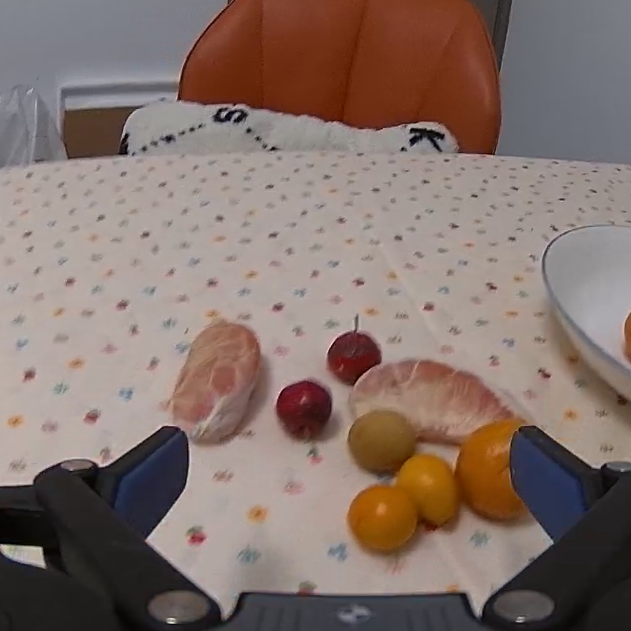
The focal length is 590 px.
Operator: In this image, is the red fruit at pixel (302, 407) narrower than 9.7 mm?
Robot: nope
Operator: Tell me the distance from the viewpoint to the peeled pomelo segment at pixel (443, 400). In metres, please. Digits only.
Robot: 0.258
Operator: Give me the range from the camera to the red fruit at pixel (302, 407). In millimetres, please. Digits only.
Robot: 243
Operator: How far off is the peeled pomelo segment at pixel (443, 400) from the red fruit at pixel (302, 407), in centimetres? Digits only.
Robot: 6.3
